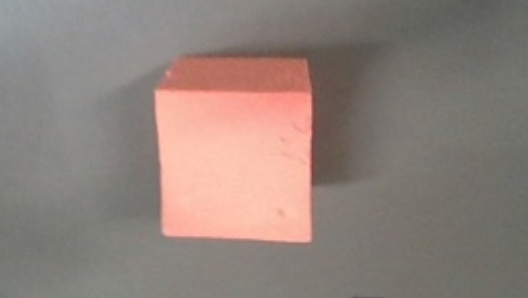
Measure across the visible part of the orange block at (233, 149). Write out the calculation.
Actual span ≈ 5.9 cm
Edge pixels: (159, 149), (310, 149)
Span in the image = 310 − 159 = 151 px
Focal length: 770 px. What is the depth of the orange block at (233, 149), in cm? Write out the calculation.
Distance = focal length × actual span ÷ span in the image = 770 × 5.9 ÷ 151 = 30.1 cm
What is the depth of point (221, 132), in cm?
29.9
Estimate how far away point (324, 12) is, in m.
0.342
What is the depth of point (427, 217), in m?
0.356
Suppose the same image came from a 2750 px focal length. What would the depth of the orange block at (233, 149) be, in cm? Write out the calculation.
Distance = focal length × actual span ÷ span in the image = 2750 × 5.9 ÷ 151 = 107.5 cm
